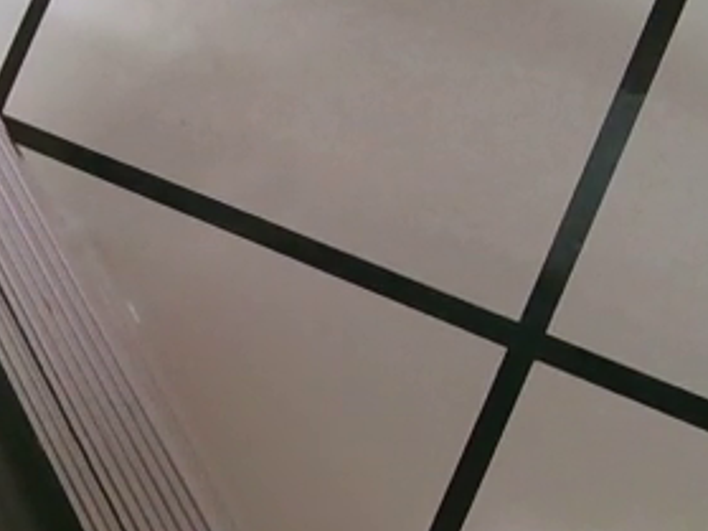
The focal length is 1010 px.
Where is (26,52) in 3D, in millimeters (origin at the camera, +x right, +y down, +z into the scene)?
(-58, -38, 172)

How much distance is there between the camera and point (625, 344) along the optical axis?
14.2 centimetres

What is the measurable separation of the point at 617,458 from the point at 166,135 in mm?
85

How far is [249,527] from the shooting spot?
0.150 m

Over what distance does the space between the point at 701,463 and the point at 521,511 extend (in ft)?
0.079

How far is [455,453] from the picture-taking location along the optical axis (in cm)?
14.5

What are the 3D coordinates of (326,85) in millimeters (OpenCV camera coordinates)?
(-5, -28, 158)

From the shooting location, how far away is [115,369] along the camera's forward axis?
0.094m

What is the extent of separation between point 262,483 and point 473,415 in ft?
0.109

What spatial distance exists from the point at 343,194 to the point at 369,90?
0.66 inches

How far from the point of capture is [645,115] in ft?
0.480

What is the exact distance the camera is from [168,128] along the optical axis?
16.4 cm

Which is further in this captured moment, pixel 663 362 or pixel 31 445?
pixel 663 362

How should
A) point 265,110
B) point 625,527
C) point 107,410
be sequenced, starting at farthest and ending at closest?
point 265,110, point 625,527, point 107,410

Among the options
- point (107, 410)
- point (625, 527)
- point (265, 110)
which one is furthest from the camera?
point (265, 110)

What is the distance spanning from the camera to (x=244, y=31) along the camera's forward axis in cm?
16.3

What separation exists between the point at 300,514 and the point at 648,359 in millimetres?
54

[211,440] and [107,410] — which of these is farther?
[211,440]

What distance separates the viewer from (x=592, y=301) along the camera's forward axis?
5.68 inches

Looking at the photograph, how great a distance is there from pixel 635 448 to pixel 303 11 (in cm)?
8.2

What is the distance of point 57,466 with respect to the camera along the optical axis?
0.305 feet

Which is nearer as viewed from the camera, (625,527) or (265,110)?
(625,527)

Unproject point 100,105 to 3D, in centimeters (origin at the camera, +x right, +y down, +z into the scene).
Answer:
(-4.3, -2.7, 16.7)
